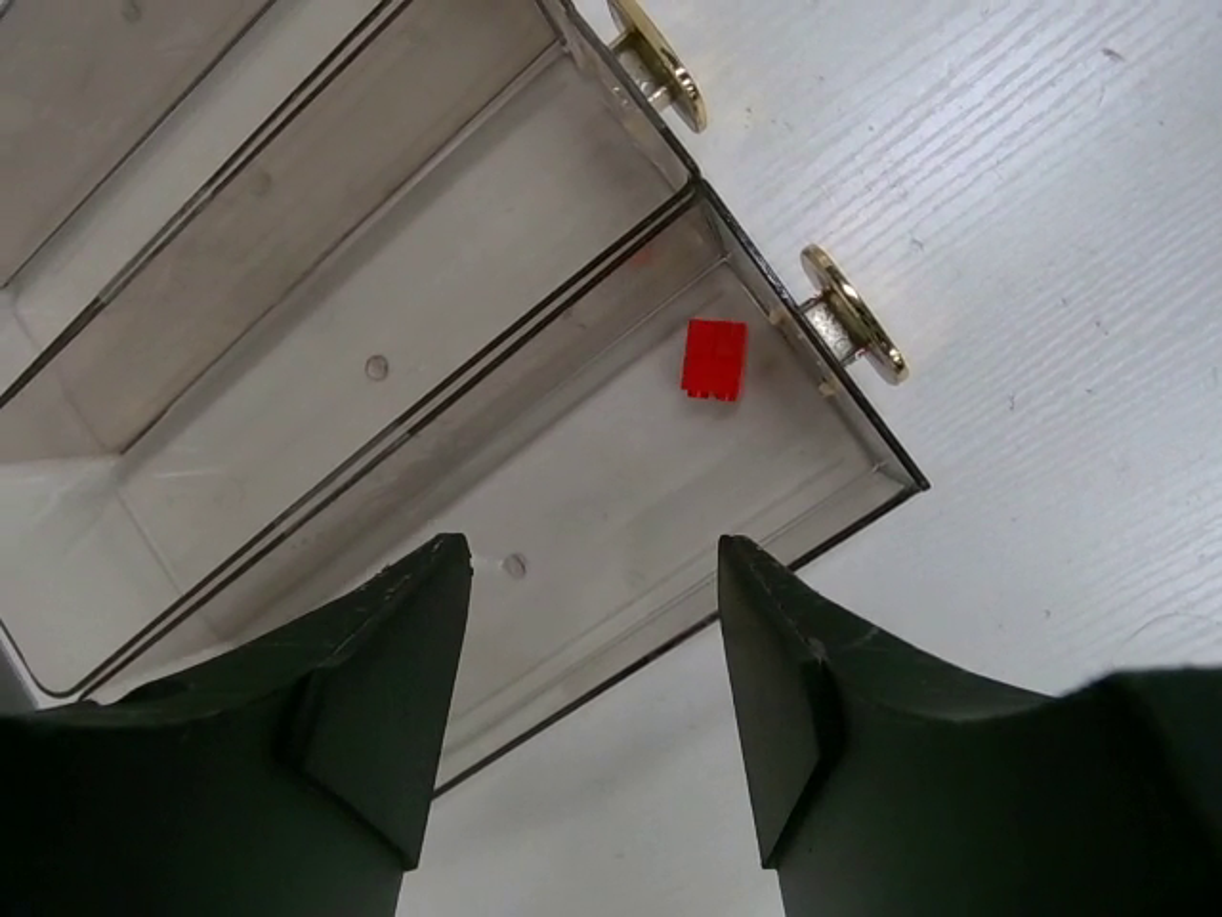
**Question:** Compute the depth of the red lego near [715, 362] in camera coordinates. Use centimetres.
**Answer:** Maybe 20.8cm.

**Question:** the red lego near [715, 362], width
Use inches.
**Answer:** Around 0.6in, I'd say.

